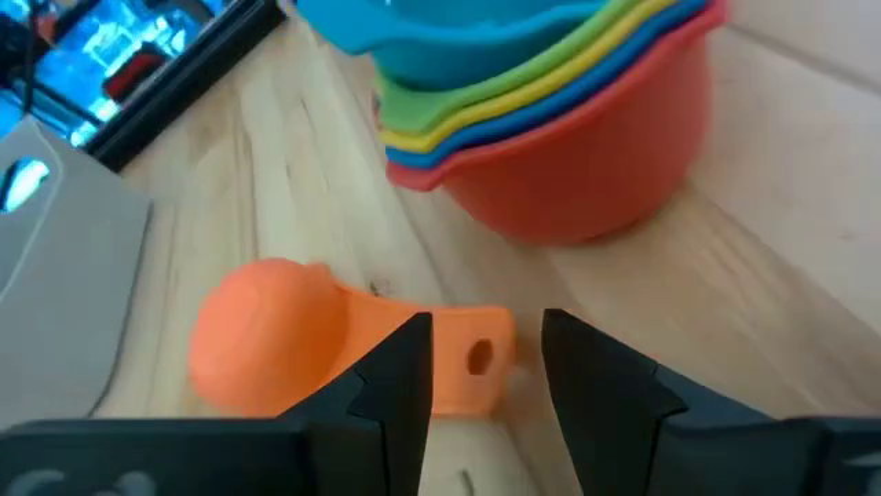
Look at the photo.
1. How far must the end effector move forward until its tips are level with the orange cup located at (x=276, y=335)?
29mm
2. how far left-right is the orange cup located at (x=276, y=335) relative to the hand
left: 65mm
